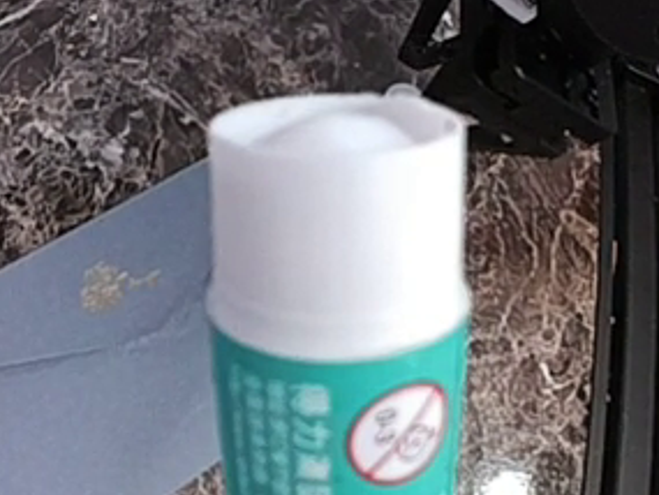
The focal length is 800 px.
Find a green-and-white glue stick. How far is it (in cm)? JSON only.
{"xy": [338, 361], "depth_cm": 5.9}
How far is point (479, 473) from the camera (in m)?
0.310
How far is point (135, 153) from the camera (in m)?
0.343
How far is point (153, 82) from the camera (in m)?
0.368
